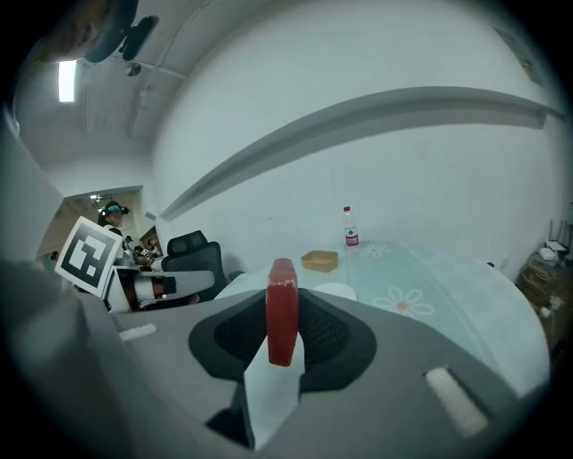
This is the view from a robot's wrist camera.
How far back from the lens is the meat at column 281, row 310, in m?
around 0.086m
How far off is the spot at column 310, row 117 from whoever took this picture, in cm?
around 62.3cm
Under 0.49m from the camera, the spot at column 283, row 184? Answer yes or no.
no
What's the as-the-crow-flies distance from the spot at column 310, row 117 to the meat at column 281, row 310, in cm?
around 86.0cm
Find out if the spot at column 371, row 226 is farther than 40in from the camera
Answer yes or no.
no
